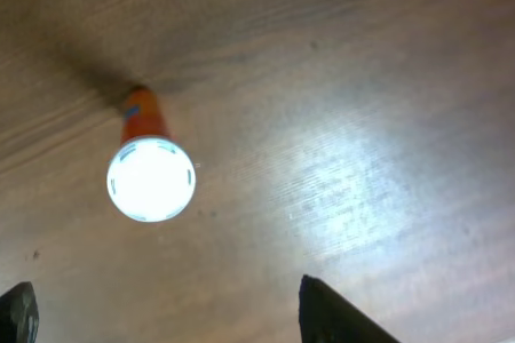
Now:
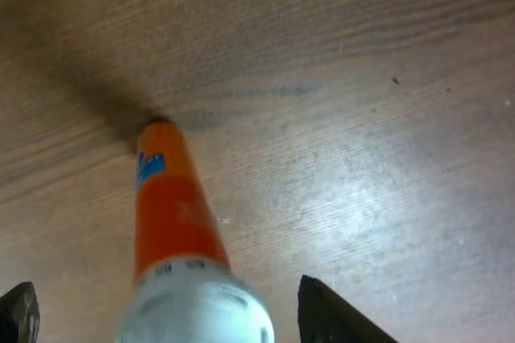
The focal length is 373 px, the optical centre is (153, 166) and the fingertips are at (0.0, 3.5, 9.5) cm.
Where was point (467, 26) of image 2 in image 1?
[362, 1]
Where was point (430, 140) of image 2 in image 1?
[349, 89]
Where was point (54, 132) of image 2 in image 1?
[62, 103]
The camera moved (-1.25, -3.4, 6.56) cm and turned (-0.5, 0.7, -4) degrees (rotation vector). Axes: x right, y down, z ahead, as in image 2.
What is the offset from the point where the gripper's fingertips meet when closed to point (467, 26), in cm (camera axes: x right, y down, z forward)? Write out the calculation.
In image 1: (362, 1)
Lens distortion: small
Corrected for the turn = (362, 1) rotated by (0.5, -0.7, 4) degrees = (368, 13)
Disparity in x = 368 - 467 = -99 px
Pixels from centre = 368 - 153 = 215 px
Depth = (focal length × move right - pixels from centre × move ahead) / disparity = (373 × (-1.25) - 215 × 6.56) / (-99) = (-466.25 - 1410.4) / (-99) = -1876.65 / (-99) = 19.0 cm
Right of the camera ≈ 16.2 cm
Down from the camera ≈ -7.2 cm
Offset = (right, down, depth) - fingertips = (16.2, -7.2, 19.0) - (0.0, 3.5, 9.5) = (16.2, -10.7, 9.5) cm
Between the fingers? no
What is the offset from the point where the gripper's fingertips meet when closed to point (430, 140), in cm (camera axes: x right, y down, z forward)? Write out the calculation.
In image 1: (349, 89)
Lens distortion: small
Corrected for the turn = (349, 89) rotated by (0.5, -0.7, 4) degrees = (349, 100)
Disparity in x = 349 - 430 = -81 px
Pixels from centre = 349 - 153 = 196 px
Depth = (focal length × move right - pixels from centre × move ahead) / disparity = (373 × (-1.25) - 196 × 6.56) / (-81) = (-466.25 - 1285.76) / (-81) = -1752.01 / (-81) = 21.6 cm
Right of the camera ≈ 16.3 cm
Down from the camera ≈ -1.6 cm
Offset = (right, down, depth) - fingertips = (16.3, -1.6, 21.6) - (0.0, 3.5, 9.5) = (16.3, -5.1, 12.1) cm
Between the fingers? no
